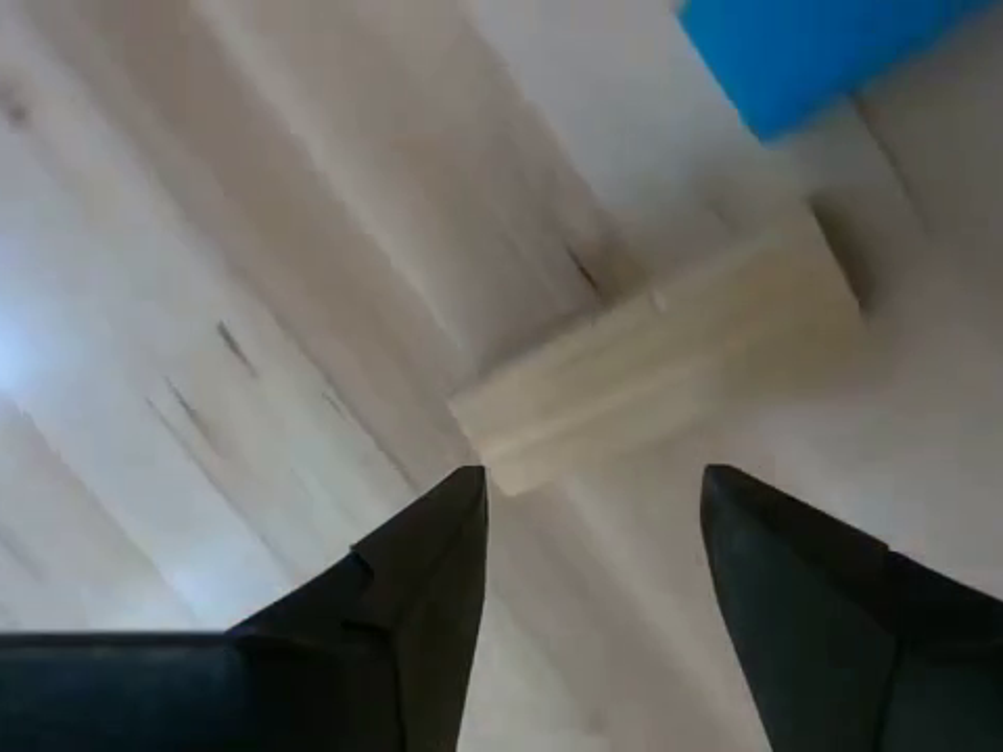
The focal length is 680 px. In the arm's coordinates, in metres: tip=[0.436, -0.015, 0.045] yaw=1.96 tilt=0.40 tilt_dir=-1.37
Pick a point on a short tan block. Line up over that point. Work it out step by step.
Short tan block: pixel (661, 358)
Going straight down, the gripper lands at: (624, 458)
Gap right in the image ≈ 0.006 m
Gap up in the image ≈ 0.020 m
Image right, in the arm's axes = (cos(yaw), sin(yaw)) = (cos(1.96), sin(1.96)) = (-0.379, 0.925)
Image up, in the arm's axes = (-sin(yaw), cos(yaw)) = (-0.925, -0.379)
Move = gap right · image right + gap up · image up = 0.006 · (-0.379, 0.925) + 0.020 · (-0.925, -0.379) = (-0.021, -0.002) m
Target = tip + move = (0.436, -0.015) + (-0.021, -0.002) = (0.415, -0.017) m
Length of the move = √((-0.021)² + (-0.002)²) = 0.021 m
Already lined up (within 0.02 m)? 0.021 ≥ 0.02, so no
